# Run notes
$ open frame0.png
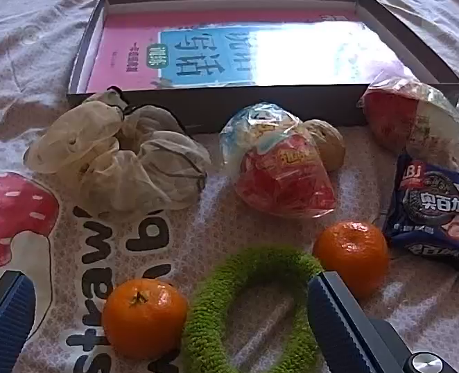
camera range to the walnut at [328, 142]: 9.8 inches
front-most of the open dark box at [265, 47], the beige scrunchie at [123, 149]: the beige scrunchie
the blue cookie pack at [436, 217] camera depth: 8.6 inches
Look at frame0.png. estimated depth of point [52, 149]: 8.2 inches
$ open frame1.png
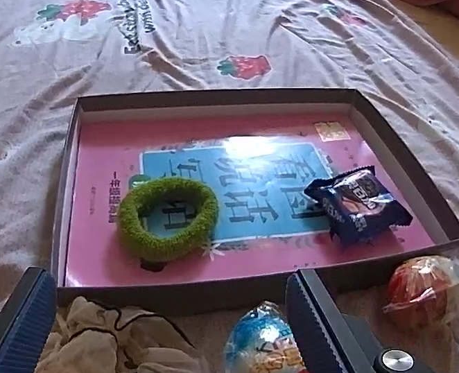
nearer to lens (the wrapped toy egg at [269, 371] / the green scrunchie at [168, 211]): the wrapped toy egg
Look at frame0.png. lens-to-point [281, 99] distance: 11.1 inches
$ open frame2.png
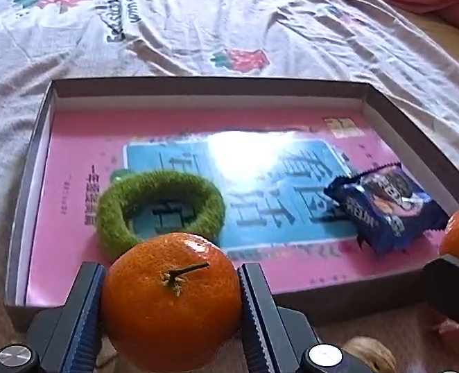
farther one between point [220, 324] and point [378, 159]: point [378, 159]
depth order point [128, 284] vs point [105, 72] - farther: point [105, 72]
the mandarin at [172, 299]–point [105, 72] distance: 13.8 inches
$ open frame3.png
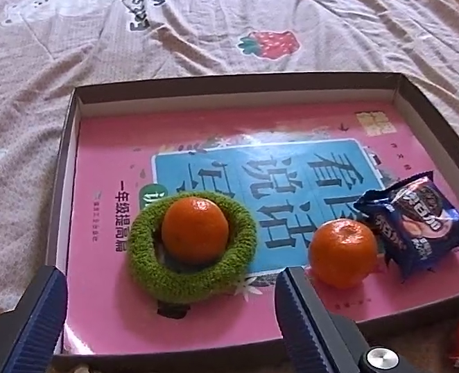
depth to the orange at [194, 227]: 9.3 inches
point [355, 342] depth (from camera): 3.5 inches
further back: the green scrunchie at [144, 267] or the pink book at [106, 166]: the pink book
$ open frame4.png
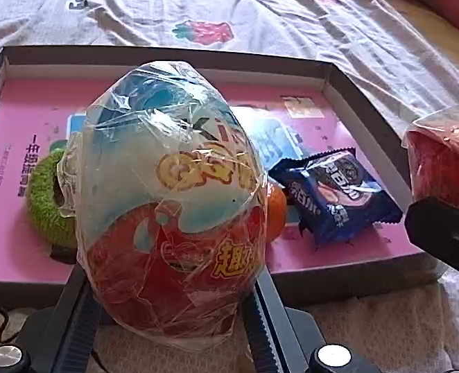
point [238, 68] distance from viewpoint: 14.5 inches
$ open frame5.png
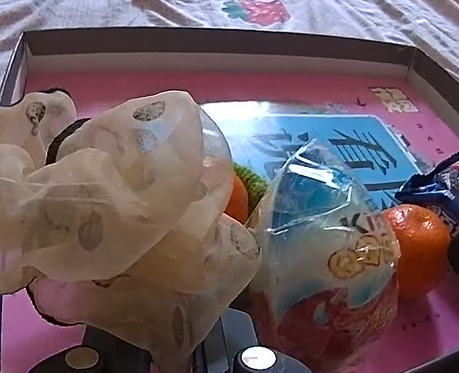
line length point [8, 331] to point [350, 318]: 4.3 inches
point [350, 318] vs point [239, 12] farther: point [239, 12]
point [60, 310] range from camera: 3.1 inches
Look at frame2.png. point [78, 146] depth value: 11.9 inches
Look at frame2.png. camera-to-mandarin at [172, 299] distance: 3.8 inches
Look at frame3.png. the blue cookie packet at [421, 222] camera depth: 10.0 inches
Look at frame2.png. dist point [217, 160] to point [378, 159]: 5.5 inches
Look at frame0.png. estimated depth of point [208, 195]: 9.5 inches
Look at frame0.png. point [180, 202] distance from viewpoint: 9.0 inches
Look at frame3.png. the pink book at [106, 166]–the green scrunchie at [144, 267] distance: 4.1 inches
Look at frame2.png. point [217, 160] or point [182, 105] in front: point [217, 160]
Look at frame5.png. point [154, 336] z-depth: 3.2 inches
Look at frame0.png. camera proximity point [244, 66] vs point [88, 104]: point [88, 104]
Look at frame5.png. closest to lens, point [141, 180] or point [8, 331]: point [141, 180]
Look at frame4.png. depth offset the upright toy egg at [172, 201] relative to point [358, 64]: -15.1 inches
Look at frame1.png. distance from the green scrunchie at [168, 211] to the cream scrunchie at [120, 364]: 5.4 inches
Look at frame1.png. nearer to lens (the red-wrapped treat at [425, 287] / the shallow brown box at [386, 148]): the red-wrapped treat
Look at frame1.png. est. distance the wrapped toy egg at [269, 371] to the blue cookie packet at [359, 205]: 6.5 inches
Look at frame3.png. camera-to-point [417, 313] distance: 8.2 inches
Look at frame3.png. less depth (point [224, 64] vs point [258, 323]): point [258, 323]
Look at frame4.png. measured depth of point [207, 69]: 14.2 inches
